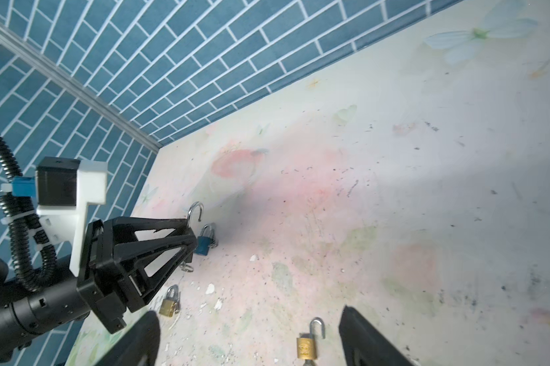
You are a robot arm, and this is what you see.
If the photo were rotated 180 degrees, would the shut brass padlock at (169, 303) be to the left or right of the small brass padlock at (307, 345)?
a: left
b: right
b

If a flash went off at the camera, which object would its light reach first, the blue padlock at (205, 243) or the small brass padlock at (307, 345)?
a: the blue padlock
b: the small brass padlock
b

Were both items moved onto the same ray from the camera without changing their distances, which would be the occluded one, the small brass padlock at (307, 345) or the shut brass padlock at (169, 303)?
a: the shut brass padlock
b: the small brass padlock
a

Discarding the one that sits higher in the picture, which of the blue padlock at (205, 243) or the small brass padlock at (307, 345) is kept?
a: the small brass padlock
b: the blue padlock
a

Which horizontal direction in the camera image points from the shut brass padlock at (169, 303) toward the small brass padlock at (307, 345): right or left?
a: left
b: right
b

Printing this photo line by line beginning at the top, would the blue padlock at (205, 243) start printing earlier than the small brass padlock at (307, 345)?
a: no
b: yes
b

